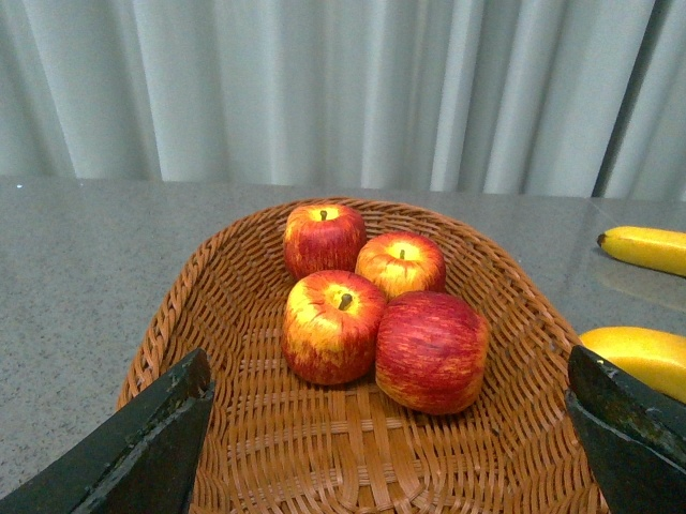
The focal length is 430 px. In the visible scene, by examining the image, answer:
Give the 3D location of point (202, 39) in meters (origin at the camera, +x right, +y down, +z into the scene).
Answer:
(-0.188, -0.298, 0.564)

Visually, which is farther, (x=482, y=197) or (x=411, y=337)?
(x=482, y=197)

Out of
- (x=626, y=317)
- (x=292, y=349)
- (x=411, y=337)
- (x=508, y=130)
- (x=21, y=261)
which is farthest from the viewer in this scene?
(x=508, y=130)

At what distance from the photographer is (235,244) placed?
347 millimetres

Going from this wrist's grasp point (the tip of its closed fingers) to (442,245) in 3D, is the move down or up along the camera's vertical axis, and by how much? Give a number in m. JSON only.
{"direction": "up", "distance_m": 0.033}

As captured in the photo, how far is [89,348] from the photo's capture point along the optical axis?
317 millimetres

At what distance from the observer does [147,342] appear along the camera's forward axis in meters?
0.231

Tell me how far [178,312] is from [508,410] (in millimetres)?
204

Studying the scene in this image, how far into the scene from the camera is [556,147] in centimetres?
62.0

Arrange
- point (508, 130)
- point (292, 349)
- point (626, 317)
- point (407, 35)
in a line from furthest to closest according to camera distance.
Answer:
1. point (508, 130)
2. point (407, 35)
3. point (626, 317)
4. point (292, 349)

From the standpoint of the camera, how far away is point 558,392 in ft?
0.744

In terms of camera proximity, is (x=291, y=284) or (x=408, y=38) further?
(x=408, y=38)

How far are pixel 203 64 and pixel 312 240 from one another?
396mm

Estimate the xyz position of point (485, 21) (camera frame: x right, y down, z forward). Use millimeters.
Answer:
(183, -311, 545)

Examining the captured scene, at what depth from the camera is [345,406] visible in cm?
26.1

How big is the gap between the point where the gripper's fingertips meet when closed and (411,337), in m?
0.132

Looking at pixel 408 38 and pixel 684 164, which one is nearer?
pixel 408 38

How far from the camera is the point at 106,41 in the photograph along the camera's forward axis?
0.577m

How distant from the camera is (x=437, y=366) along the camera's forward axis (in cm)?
22.5

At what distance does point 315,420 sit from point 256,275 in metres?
0.147

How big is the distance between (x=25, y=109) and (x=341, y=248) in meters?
0.607

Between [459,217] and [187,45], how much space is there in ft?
1.385

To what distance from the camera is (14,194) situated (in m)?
0.585

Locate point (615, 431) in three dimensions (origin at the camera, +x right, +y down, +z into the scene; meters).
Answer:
(0.053, 0.033, 0.082)

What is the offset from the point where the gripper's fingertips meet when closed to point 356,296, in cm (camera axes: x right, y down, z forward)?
(-0.2, 0.2, 16.5)

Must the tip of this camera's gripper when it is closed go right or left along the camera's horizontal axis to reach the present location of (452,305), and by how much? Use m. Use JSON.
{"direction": "right", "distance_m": 0.051}

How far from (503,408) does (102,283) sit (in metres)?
0.355
